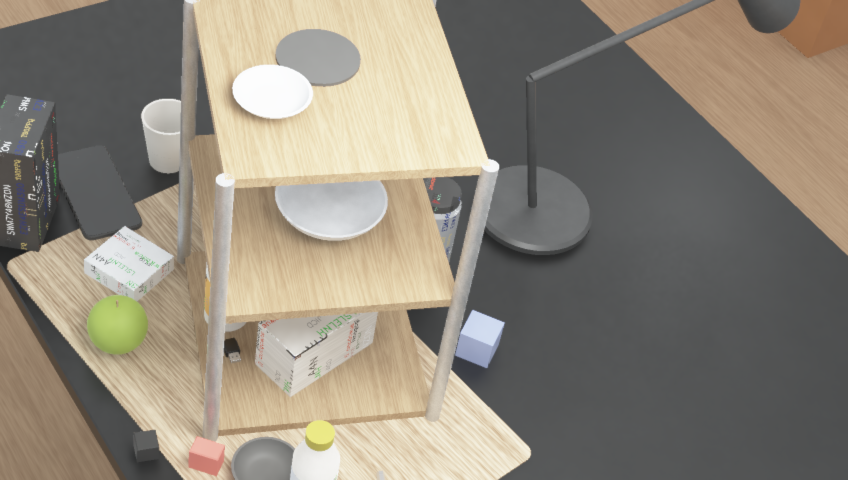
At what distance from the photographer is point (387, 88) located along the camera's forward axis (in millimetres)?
1541

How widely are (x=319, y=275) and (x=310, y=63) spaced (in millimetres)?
232

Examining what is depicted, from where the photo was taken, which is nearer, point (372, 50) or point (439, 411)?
point (372, 50)

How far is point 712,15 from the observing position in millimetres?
3559

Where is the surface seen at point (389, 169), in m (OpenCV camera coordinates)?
(-0.033, -0.068, 1.458)

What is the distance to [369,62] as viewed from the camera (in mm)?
1565

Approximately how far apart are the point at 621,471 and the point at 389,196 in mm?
421

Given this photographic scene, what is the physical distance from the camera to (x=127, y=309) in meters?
1.74

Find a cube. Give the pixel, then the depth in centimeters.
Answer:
(479, 339), 181.3 centimeters

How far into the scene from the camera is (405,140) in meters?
1.49

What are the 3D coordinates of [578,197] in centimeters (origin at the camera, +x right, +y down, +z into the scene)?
(21.0, -5.8, 204.5)

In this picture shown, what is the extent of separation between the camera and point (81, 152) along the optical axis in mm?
1984

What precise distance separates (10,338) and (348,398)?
3.491ft

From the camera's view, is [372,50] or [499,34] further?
[499,34]

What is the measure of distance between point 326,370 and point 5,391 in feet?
3.18

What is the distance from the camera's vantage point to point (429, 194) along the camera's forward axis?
182.6 cm

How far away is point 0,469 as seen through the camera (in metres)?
2.43

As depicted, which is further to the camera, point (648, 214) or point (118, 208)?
point (648, 214)
